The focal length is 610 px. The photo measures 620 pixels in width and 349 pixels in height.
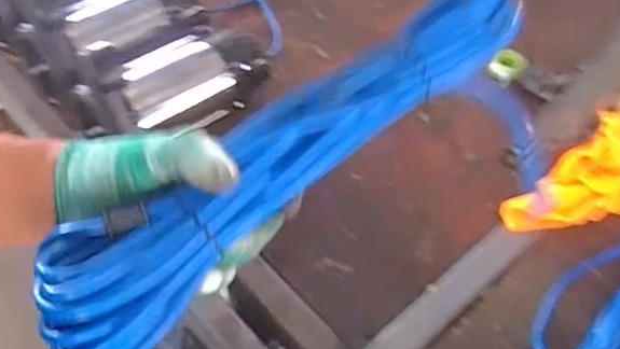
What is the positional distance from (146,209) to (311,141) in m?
0.10

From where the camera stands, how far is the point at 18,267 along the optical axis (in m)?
1.28

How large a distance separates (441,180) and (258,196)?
0.50 metres

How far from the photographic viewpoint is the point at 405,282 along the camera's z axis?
27.27 inches

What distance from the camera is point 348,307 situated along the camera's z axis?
664 mm

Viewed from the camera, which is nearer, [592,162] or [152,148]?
[152,148]

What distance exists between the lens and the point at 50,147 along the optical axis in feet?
1.23

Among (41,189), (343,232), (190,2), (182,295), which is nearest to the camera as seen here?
(182,295)

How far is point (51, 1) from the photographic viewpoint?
26.99 inches

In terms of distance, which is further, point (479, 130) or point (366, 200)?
point (479, 130)

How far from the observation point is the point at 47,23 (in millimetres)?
694

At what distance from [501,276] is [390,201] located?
0.510ft

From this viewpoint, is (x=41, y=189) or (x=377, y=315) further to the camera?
(x=377, y=315)

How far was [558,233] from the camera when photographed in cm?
74.2

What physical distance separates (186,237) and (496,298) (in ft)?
1.50

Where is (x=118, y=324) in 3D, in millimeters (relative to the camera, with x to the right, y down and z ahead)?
(-100, 78, 312)

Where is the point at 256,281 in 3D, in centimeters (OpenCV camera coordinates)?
(-5.9, 11.7, 66.7)

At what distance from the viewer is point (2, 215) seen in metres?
0.36

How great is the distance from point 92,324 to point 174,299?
4.3 cm

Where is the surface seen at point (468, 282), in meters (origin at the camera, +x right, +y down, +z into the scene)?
(0.175, 0.120, 0.693)

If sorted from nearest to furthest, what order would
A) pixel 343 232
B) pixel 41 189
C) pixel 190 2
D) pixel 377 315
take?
pixel 41 189 → pixel 377 315 → pixel 343 232 → pixel 190 2

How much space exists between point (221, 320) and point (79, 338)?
0.35 m

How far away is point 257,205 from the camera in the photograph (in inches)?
13.90
